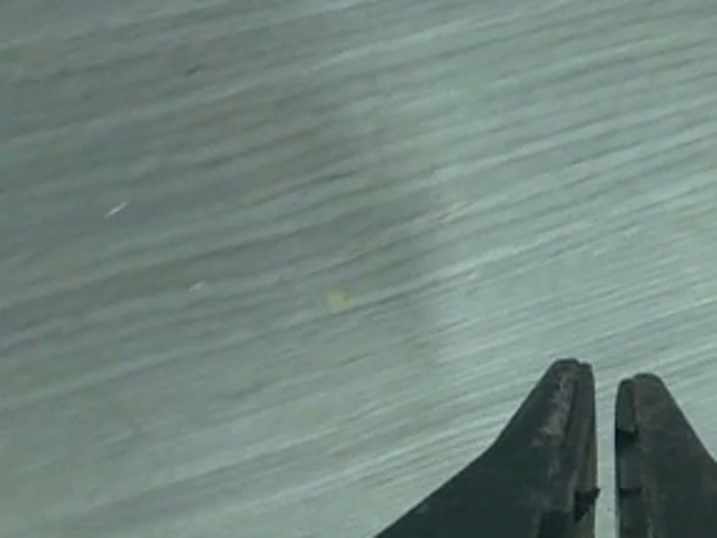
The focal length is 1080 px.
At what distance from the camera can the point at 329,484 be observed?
24.7 centimetres

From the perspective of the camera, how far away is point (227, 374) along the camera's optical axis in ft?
0.790

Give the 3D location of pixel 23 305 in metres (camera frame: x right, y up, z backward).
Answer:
(-0.064, -0.007, -0.234)

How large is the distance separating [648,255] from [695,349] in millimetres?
27

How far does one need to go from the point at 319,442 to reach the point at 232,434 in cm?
1.8

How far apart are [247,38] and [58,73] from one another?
0.036m

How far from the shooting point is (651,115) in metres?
0.240

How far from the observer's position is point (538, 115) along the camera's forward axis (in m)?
0.238

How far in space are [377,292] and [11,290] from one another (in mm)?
72

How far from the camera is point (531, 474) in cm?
9.9

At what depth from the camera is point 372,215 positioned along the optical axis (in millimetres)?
238

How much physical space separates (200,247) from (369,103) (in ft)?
0.151

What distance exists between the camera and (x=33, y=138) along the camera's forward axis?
22.9 centimetres

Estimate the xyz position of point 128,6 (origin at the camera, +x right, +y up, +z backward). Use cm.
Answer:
(-4.3, 5.2, -22.6)

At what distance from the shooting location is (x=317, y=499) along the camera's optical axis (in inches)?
9.75

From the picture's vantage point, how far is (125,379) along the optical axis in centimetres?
23.9

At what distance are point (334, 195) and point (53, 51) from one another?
6.0cm

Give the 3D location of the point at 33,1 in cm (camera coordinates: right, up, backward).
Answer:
(-6.0, 5.1, -22.4)
